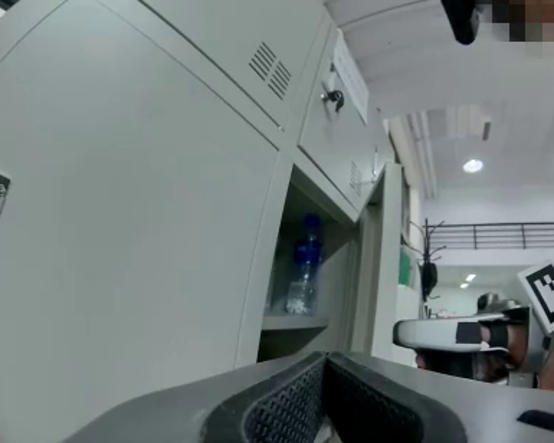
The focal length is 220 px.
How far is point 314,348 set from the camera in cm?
43.6

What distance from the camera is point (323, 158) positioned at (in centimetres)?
35.6

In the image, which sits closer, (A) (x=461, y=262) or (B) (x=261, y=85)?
(B) (x=261, y=85)

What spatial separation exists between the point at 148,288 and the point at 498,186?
24.191 feet

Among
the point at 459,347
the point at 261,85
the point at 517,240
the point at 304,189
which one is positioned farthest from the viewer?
the point at 517,240

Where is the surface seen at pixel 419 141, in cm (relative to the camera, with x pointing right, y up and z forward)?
(311.1, 190.8, 416.9)

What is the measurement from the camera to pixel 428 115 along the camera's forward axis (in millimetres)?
3601

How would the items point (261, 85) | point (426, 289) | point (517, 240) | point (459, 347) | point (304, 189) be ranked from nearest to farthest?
1. point (459, 347)
2. point (261, 85)
3. point (304, 189)
4. point (426, 289)
5. point (517, 240)

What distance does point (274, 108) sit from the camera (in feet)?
0.898

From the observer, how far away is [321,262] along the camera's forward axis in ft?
1.650

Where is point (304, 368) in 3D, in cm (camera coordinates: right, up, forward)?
(1.0, -6.5, 8.3)

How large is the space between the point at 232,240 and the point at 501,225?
22.449 ft

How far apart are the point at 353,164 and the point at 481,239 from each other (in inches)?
251.44

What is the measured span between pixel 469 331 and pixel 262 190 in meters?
0.258

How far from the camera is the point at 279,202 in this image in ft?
0.888

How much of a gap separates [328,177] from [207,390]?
351 millimetres

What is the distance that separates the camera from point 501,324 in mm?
121

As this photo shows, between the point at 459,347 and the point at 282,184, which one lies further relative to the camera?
the point at 282,184

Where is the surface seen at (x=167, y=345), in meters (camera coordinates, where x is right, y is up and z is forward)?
(-0.091, -0.095, 0.154)

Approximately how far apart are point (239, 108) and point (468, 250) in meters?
6.565

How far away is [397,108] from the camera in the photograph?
1.437 metres

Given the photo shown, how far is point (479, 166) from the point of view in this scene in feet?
12.999

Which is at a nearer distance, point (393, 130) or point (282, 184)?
point (282, 184)
